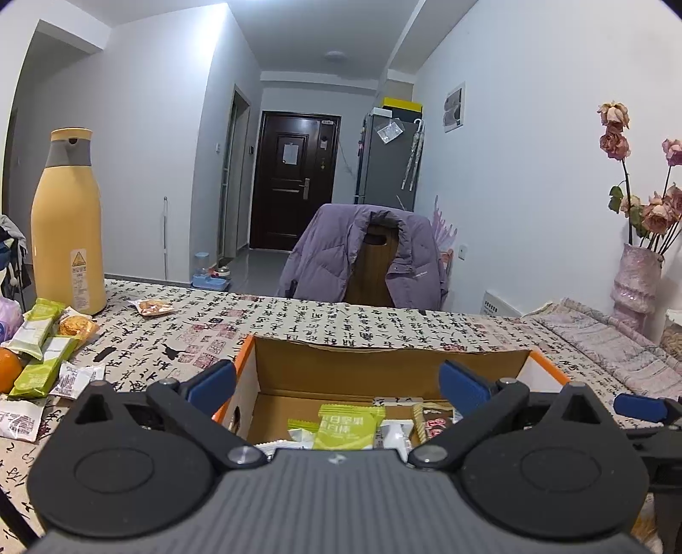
**Find the depth of the spot at pixel [202, 269].
A. 2.77 m B. 4.68 m**
A

**The spot at pixel [142, 363] or the spot at pixel [455, 259], which one's closer?
A. the spot at pixel [455, 259] B. the spot at pixel [142, 363]**
B

**Which of the spot at pixel [336, 496] and the spot at pixel [412, 81] is at the greater distance from the camera?
A. the spot at pixel [336, 496] B. the spot at pixel [412, 81]**
B

**Range to the spot at pixel [109, 128]?
A. 2.07 m B. 9.18 m C. 3.41 m D. 5.59 m**
A

